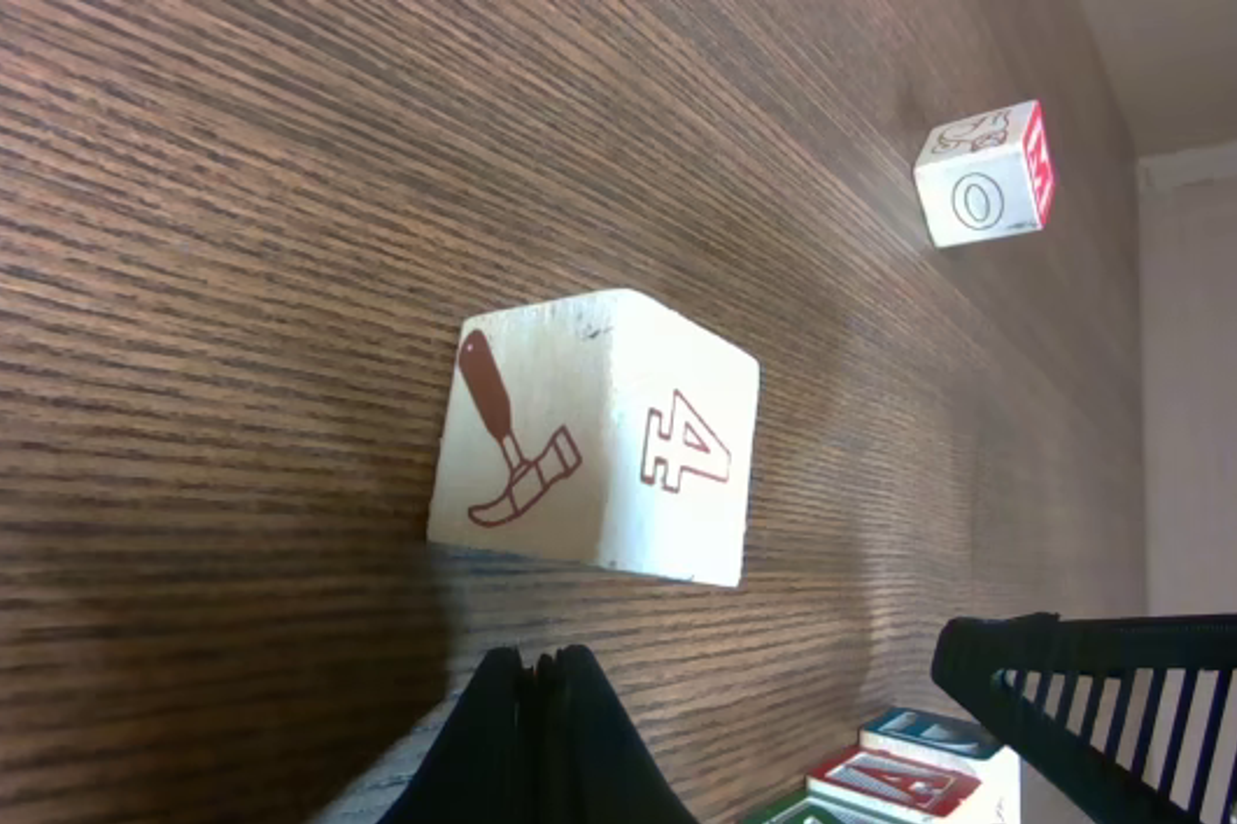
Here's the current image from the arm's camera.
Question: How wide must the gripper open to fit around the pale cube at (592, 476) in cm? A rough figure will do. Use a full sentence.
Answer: To grasp the pale cube at (592, 476), the gripper must open about 4 centimeters.

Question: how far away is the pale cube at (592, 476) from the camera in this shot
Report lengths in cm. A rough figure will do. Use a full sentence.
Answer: The range from the camera to the pale cube at (592, 476) is 8 centimeters.

